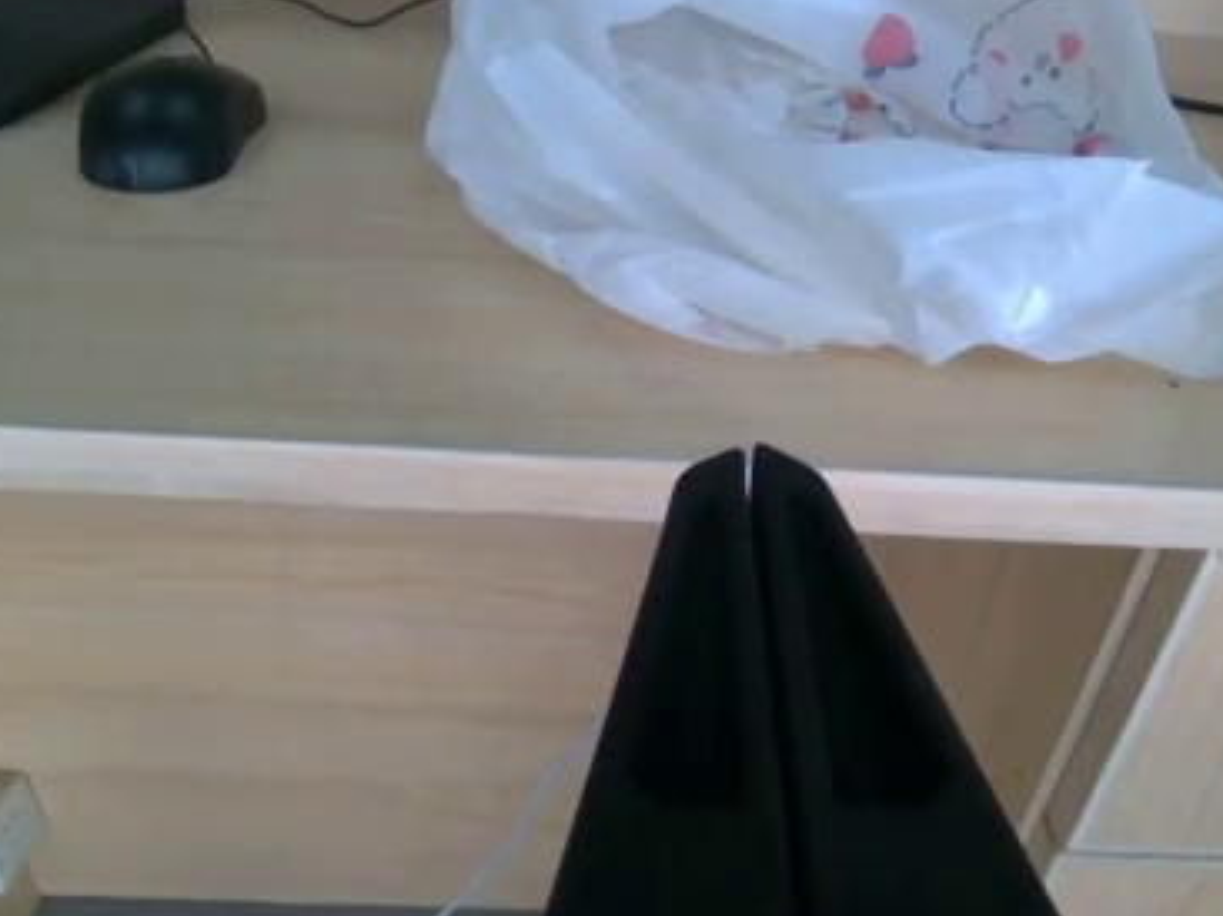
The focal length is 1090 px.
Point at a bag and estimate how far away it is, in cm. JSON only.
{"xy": [793, 158], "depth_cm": 23.9}
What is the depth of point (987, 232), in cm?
22.0
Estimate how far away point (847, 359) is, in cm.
30.4
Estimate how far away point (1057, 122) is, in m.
0.424
